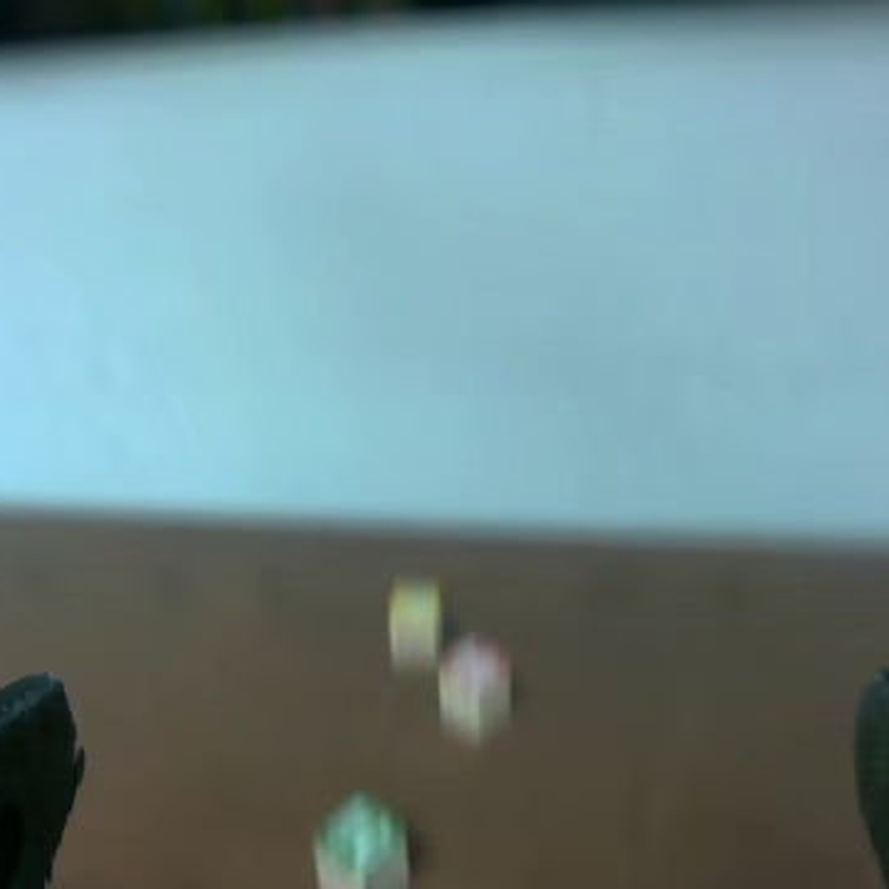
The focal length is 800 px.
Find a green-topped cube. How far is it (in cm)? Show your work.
Pixel: (356, 828)
Edges: (317, 840), (406, 840)
Apparent span = 406 - 317 = 89 px
Real span ≈ 3.9 cm
Depth = focal length · real span / apparent span = 800 · 3.9 / 89 = 35.1 cm
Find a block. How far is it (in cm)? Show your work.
Pixel: (472, 675)
Edges: (440, 688), (509, 688)
Apparent span = 509 - 440 = 69 px
Real span ≈ 3.9 cm
Depth = focal length · real span / apparent span = 800 · 3.9 / 69 = 45.2 cm
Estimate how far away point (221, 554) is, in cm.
64.6
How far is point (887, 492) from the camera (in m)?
0.602
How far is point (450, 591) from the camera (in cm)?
58.2
